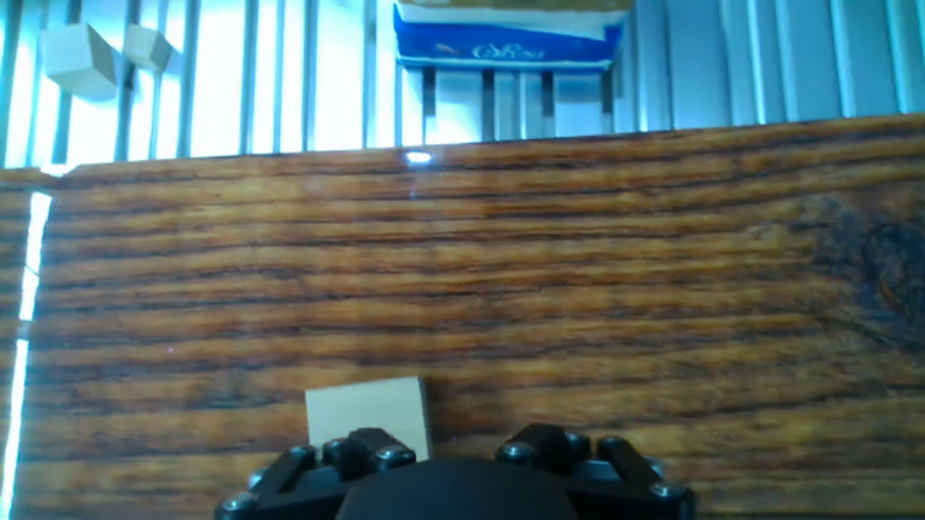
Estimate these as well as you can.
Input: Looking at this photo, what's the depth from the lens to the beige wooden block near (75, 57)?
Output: About 40.8 cm.
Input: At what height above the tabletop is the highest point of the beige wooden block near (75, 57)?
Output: About 2.9 cm.
